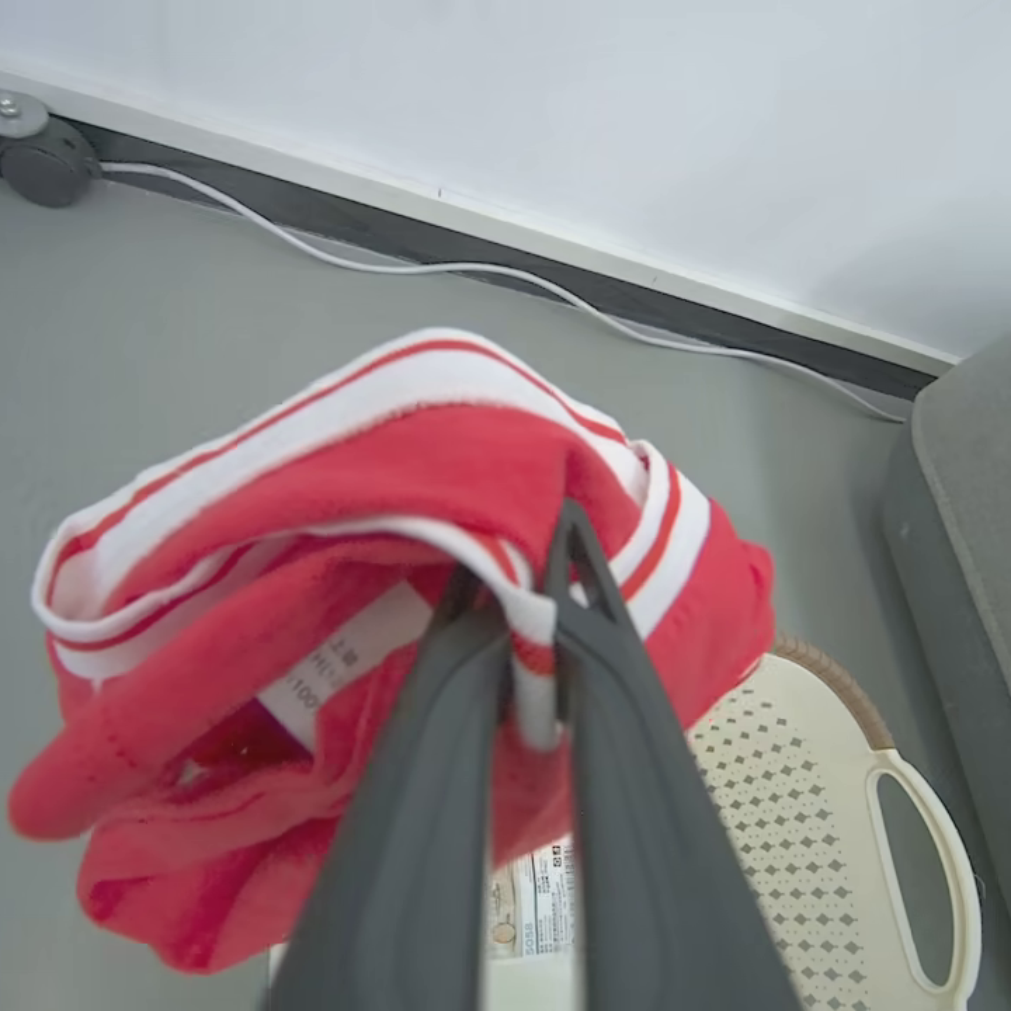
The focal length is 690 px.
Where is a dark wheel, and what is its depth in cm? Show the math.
Pixel: (47, 162)
Edge pixels: (20, 196), (78, 132)
Apparent size = √((78 − 20)² + (196 − 132)²) = 86 px
True size ≈ 5.5 cm
Distance from the camera = focal length × true size ÷ apparent size = 690 × 5.5 ÷ 86 = 44.1 cm
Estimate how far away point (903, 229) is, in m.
0.534
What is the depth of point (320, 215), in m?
0.493
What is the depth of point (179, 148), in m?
0.447
